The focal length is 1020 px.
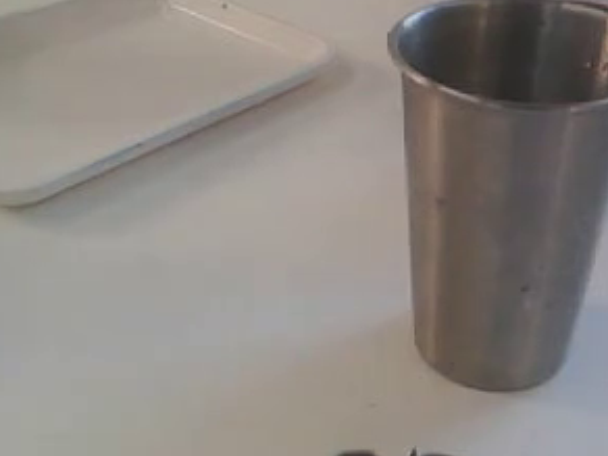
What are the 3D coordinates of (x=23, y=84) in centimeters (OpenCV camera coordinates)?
(-15.4, -7.9, 59.0)

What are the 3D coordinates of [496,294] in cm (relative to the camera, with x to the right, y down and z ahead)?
(6.4, 2.2, 33.9)

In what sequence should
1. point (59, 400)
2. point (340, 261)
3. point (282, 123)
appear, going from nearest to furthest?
point (59, 400), point (340, 261), point (282, 123)

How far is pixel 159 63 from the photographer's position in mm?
614

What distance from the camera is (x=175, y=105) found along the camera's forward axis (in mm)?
569

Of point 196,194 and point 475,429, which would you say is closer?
point 475,429

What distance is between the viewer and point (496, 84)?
36.8 centimetres

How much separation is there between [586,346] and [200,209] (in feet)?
0.621

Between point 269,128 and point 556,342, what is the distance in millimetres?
236

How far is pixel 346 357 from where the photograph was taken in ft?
1.278

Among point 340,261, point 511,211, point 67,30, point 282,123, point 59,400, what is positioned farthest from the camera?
point 67,30

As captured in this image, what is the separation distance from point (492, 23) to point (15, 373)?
21.4cm

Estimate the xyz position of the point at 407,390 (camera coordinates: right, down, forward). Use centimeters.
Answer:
(3.8, 6.0, 37.3)

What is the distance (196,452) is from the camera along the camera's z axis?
1.144 feet

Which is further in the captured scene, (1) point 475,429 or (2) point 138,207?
(2) point 138,207

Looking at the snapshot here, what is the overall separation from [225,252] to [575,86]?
0.170 metres

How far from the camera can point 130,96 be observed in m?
0.577

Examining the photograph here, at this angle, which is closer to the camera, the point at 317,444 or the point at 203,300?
the point at 317,444

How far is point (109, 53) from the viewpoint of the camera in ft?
2.054

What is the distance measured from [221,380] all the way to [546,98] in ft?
0.513

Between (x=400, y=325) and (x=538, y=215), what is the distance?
10.8 centimetres

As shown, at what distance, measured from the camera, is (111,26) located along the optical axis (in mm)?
661

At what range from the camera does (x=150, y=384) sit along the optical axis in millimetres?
380
